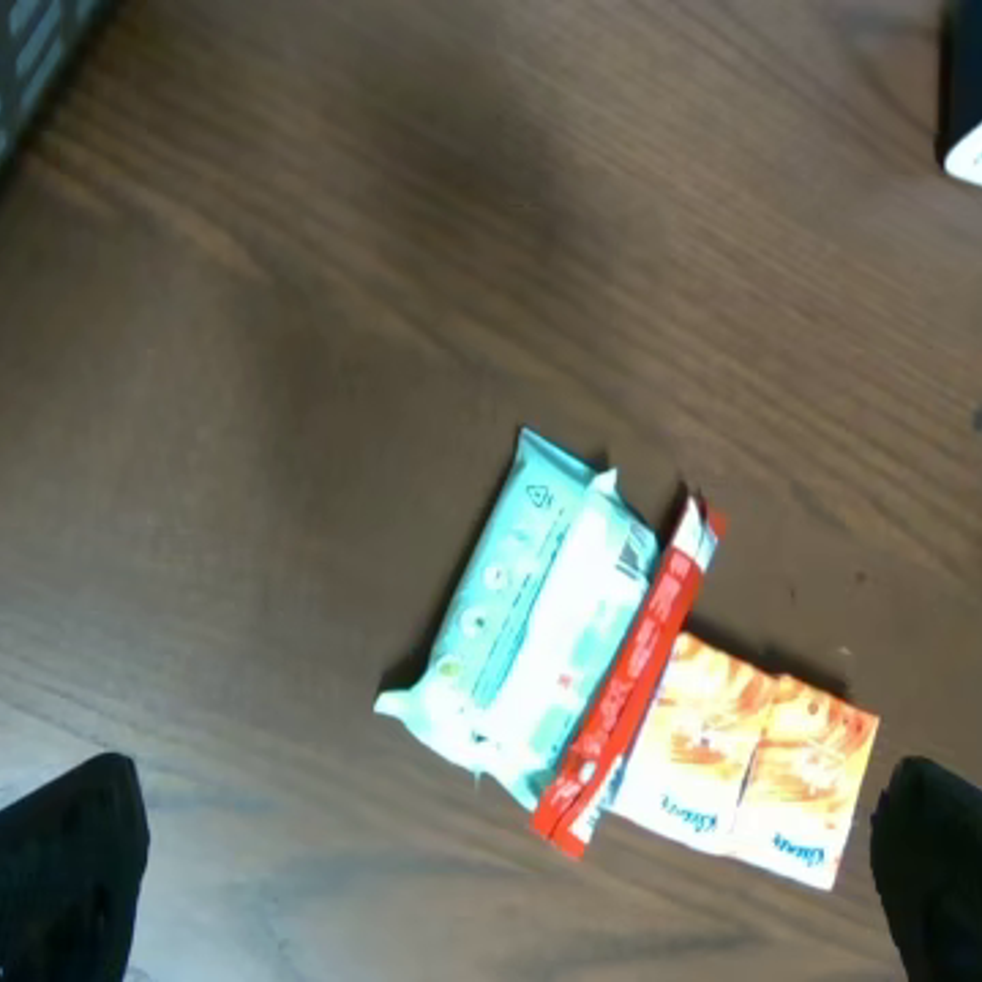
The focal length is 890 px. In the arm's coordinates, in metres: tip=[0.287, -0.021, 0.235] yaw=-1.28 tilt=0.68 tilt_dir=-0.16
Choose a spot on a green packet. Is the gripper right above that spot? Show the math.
Green packet: pixel (555, 582)
Spot straight below the gripper: (275, 675)
Error right in the image ~ 0.100 m
Error up in the image ~ 0.035 m
Image right, in the arm's axes = (cos(yaw), sin(yaw)) = (cos(-1.28), sin(-1.28)) = (0.287, -0.958)
Image up, in the arm's axes = (-sin(yaw), cos(yaw)) = (0.958, 0.287)
Move = error right * image right + error up * image up = 0.100 * (0.287, -0.958) + 0.035 * (0.958, 0.287) = (0.062, -0.086) m
Goal = tip + move = (0.287, -0.021) + (0.062, -0.086) = (0.349, -0.107) m
Length of the move = sqrt(0.062**2 + (-0.086)**2) = 0.106 m
Lined up (within 0.02 m)? 0.106 >= 0.02, so no
